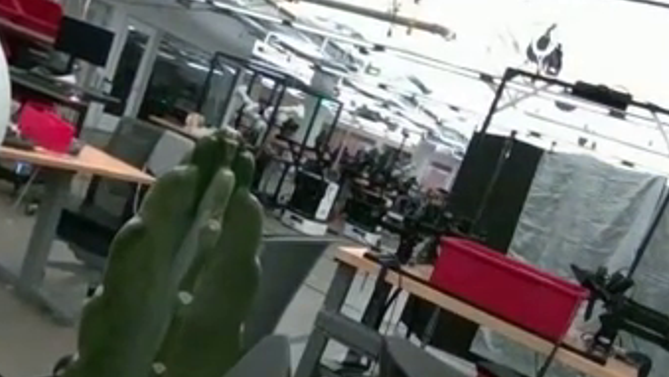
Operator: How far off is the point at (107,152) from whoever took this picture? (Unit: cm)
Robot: Approx. 340 cm
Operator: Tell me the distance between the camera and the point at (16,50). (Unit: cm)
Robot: Approx. 483 cm
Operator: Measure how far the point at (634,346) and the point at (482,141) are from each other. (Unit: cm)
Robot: Approx. 257 cm
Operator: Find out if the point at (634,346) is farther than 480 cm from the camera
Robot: No
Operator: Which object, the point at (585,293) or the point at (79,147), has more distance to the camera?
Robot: The point at (79,147)
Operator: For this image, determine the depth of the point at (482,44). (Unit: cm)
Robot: Approx. 519 cm
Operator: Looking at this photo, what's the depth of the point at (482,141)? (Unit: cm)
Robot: Approx. 509 cm
